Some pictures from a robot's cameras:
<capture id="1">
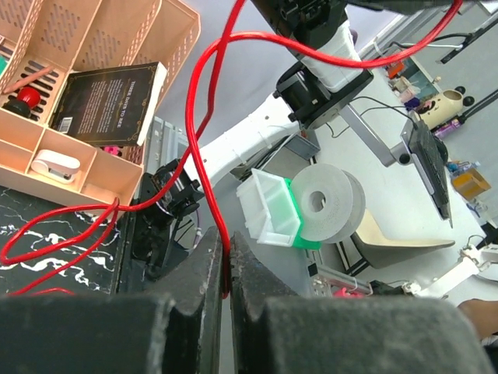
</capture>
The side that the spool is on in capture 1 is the right.
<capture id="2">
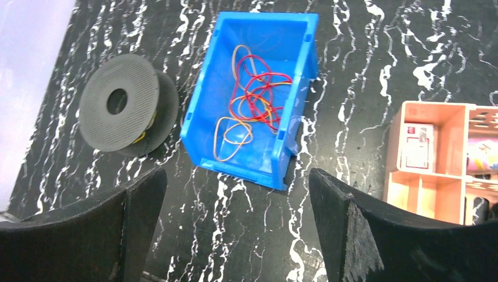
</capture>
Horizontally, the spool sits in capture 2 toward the left.
